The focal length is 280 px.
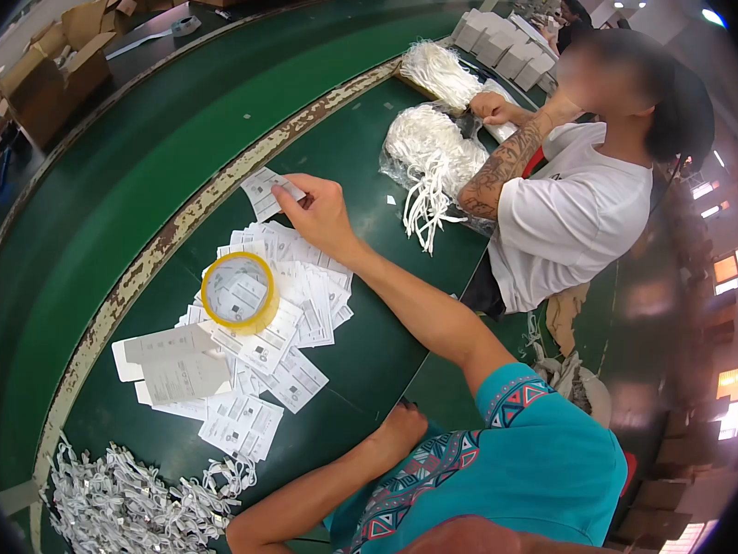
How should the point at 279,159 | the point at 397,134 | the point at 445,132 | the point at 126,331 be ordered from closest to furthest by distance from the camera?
the point at 126,331 → the point at 279,159 → the point at 397,134 → the point at 445,132

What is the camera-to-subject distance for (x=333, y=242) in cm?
36.1

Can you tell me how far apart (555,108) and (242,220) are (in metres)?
0.576

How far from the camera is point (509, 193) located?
40.9cm

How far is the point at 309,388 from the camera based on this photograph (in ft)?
1.206

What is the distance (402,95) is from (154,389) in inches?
29.05

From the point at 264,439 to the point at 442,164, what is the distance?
526 millimetres

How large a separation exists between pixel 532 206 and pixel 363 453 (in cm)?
45.5

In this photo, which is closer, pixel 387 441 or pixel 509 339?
pixel 387 441

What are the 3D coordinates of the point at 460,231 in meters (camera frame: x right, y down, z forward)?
(0.169, -0.082, 0.500)

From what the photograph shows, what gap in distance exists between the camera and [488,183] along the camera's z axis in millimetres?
428

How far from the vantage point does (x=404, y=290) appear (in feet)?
1.240

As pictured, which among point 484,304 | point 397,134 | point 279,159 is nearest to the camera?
point 279,159

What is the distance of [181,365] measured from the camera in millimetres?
303

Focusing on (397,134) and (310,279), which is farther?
(397,134)

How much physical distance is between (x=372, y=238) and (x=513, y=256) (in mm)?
372

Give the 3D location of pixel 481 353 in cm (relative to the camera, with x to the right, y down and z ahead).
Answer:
(16.4, 11.2, 38.0)

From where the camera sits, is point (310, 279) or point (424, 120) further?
point (424, 120)

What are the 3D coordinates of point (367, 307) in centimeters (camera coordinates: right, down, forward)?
(-0.2, 4.5, 41.7)

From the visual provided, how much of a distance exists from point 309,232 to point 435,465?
1.179ft

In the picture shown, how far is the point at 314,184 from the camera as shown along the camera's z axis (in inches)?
13.47

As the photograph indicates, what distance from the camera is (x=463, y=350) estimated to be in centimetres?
38.9

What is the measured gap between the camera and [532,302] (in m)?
0.636
